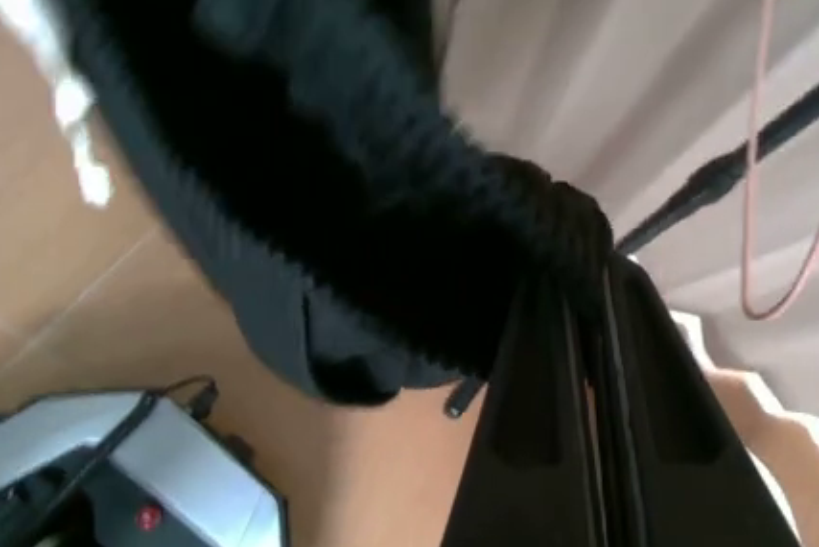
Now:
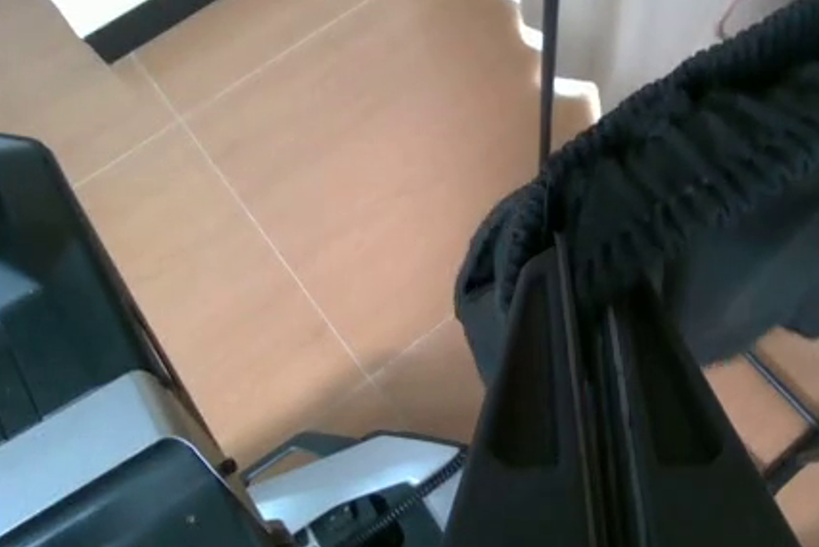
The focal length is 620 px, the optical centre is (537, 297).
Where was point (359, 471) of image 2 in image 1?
[21, 445]
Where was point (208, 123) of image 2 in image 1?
out of view
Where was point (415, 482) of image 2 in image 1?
[95, 441]
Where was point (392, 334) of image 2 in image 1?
[52, 287]
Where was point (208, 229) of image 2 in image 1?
out of view
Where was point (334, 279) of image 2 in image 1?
out of view
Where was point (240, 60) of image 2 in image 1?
out of view
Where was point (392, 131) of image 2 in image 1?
out of view
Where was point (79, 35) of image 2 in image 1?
out of view
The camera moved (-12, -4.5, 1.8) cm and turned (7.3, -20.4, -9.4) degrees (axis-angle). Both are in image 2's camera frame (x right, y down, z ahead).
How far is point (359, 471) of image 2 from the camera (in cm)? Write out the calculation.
Same point in image 1: (21, 445)
Lens distortion: too large to triangulate
Estimated depth ≈ 91.9 cm
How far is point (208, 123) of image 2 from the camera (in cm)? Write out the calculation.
Same point in image 1: out of view, so can't triangulate
Estimated depth ≈ 139.4 cm
